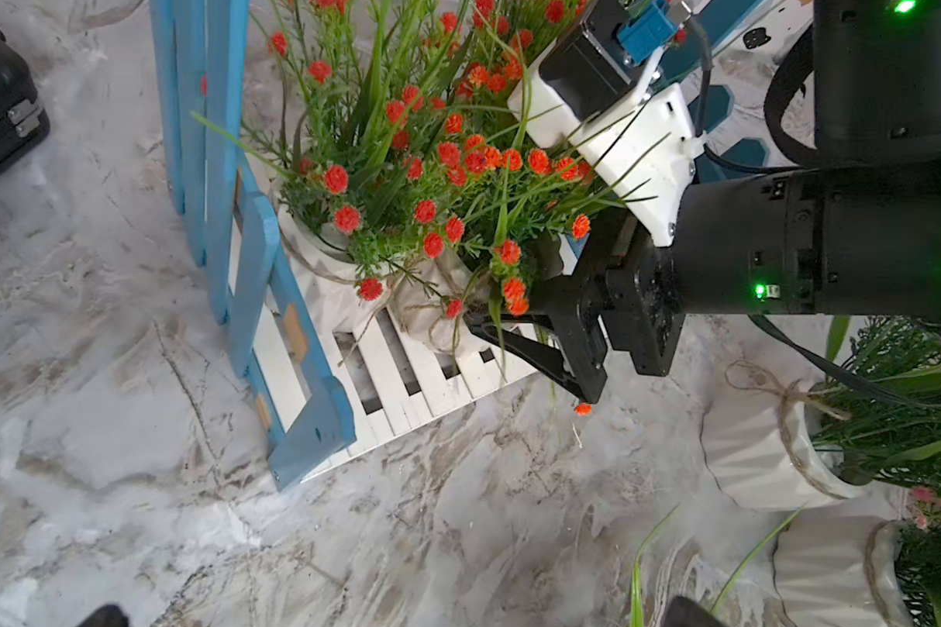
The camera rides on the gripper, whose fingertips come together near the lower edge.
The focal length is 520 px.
Find: distance between gripper tips and the pot at <836, 554>. Answer in cm. A rough figure will do. Answer: 43 cm
